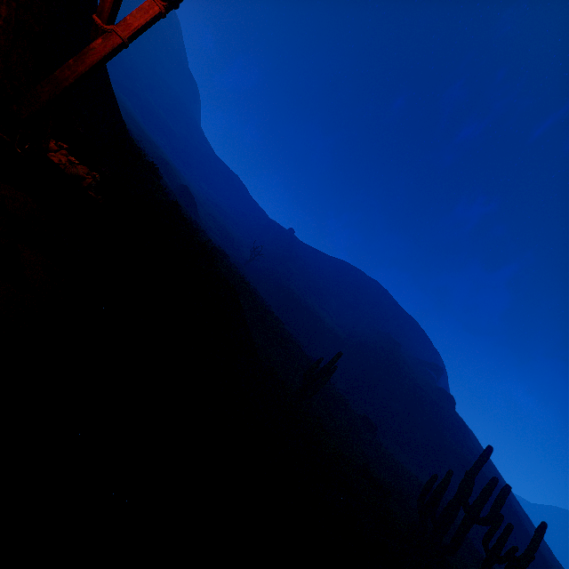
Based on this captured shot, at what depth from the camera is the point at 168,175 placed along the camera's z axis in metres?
53.3

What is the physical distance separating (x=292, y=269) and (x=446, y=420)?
45.1 m

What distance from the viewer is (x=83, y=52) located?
187 inches

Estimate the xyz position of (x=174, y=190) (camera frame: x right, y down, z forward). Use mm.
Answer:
(-19128, -16340, 49562)

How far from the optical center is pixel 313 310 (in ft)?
199

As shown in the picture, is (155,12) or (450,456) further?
(450,456)

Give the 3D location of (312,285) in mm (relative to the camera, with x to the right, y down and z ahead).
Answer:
(7383, 352, 75000)

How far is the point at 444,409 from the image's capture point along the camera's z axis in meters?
52.5

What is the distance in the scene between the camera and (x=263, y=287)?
58688 millimetres

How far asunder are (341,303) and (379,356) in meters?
25.2

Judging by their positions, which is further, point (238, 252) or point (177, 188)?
point (238, 252)

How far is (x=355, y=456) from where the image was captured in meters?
19.1

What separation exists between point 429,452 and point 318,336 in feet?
77.2

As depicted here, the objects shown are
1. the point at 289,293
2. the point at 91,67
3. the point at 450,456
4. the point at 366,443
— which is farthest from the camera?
the point at 289,293

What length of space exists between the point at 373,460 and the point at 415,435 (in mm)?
22168

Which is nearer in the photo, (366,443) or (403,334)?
(366,443)

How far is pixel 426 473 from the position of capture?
37062 mm

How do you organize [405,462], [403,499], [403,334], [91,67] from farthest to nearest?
[403,334], [405,462], [403,499], [91,67]

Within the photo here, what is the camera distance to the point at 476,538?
1230 inches

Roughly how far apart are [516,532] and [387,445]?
1979 centimetres

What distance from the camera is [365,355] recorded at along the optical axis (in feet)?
182

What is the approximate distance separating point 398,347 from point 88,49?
225ft

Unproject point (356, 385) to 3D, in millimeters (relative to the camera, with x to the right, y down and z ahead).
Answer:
(11564, 16305, 45969)
